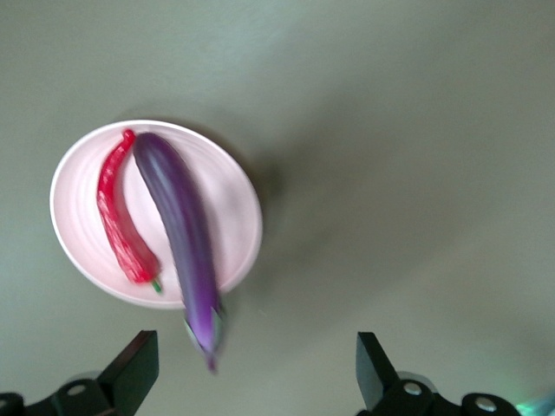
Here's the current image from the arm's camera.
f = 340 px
Depth-wise, along the approach, the purple eggplant at pixel (183, 235) lies in front of the fingers by 0.151 m.
Compared with the fingertips, the pink plate at pixel (79, 182) sits off to the side by 0.185 m to the left.
Projected onto the approach axis, the distance from the fingertips to the pink plate at pixel (79, 182) comes to 0.167 m.
Projected onto the approach axis, the distance from the fingertips to the red chili pepper at pixel (120, 217) comes to 0.174 m.
In the photo, the purple eggplant at pixel (183, 235) is found to the left of the gripper.
On the wrist cam picture, the pink plate at pixel (79, 182) is away from where the fingers aim, vertically, by 0.076 m up.
Judging by the wrist camera, the tool tip reaches alignment with the red chili pepper at pixel (120, 217) by moving up.
I need to move sideways to line up with the red chili pepper at pixel (120, 217), and the move is 0.150 m to the left.
